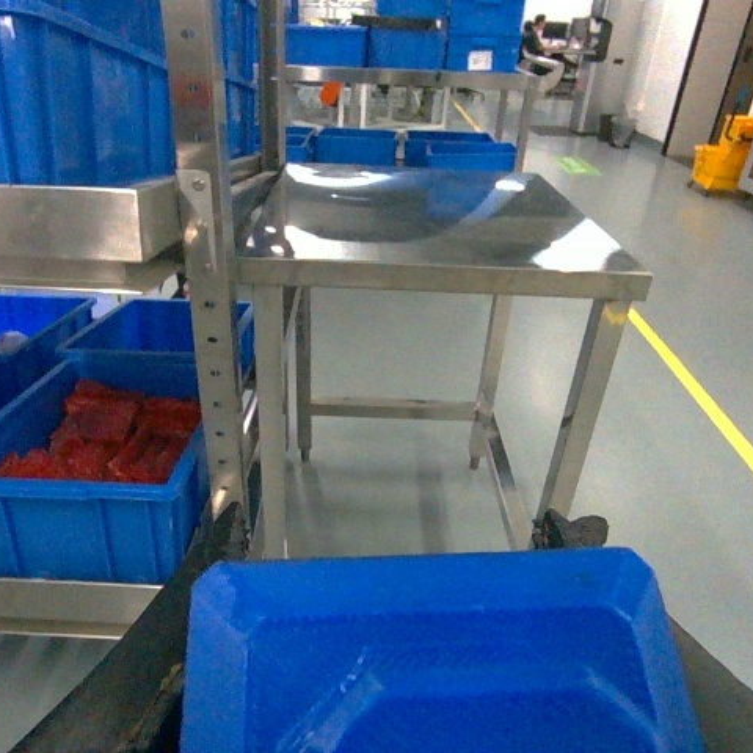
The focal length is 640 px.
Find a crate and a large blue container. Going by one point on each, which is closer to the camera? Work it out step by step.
Crate: at (14, 529), depth: about 88.2 cm
Large blue container: at (538, 651), depth: about 6.1 cm
Compare the depths: 6.1 < 88.2
Closer: large blue container
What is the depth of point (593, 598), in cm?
6.1
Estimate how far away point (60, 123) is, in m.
0.62
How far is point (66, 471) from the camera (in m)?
1.02
